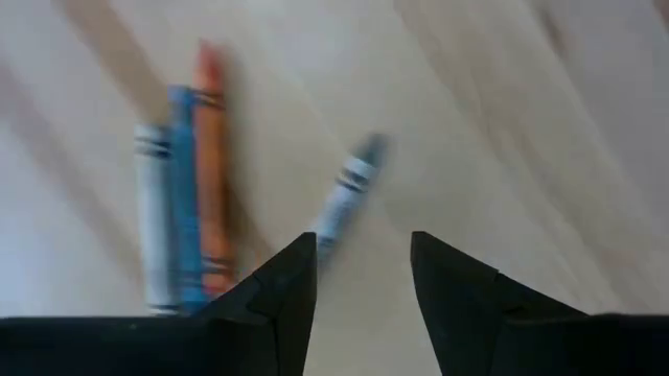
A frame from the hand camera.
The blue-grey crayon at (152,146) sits three inches from the gripper's fingertips.
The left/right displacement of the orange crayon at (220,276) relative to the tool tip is two inches to the left.
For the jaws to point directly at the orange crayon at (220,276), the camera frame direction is down.
